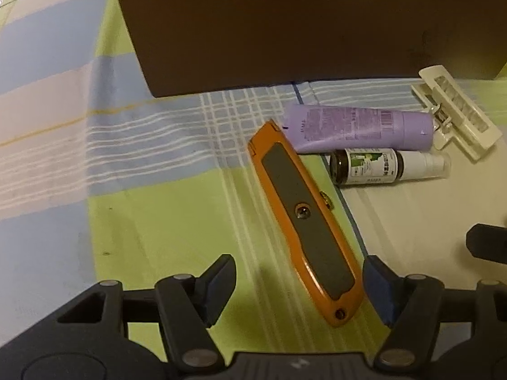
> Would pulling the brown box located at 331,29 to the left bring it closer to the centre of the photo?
Yes.
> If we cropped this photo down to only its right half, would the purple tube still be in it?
Yes.
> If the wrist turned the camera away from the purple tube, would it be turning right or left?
Left.
